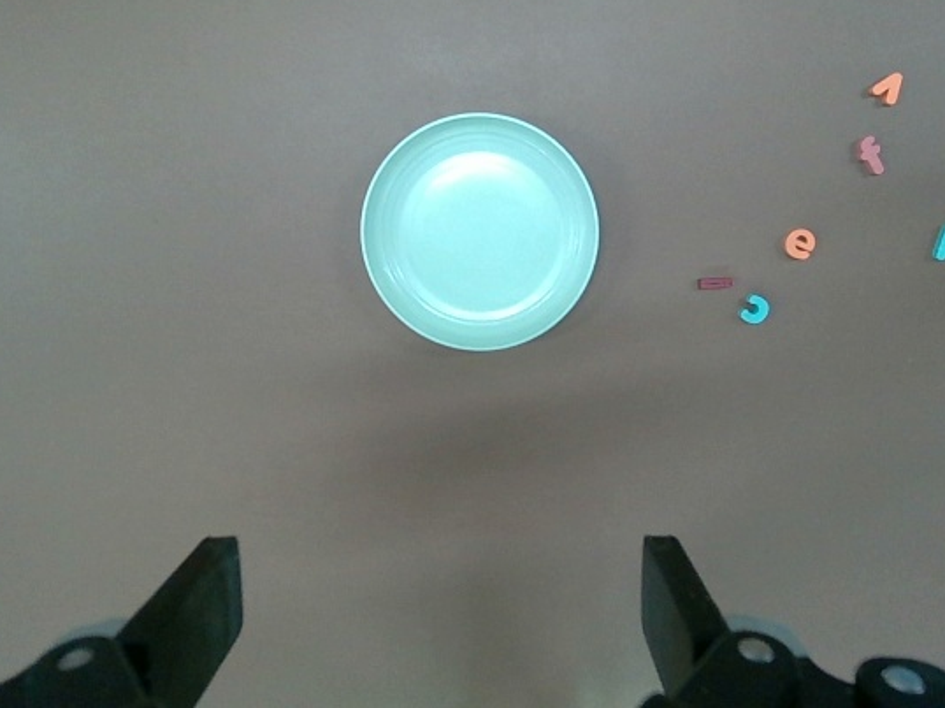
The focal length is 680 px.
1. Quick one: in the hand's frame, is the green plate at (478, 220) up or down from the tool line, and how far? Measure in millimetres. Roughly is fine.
88 mm up
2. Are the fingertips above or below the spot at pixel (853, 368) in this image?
below
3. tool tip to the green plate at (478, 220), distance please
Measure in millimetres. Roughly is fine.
435 mm
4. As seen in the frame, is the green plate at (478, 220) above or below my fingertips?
above
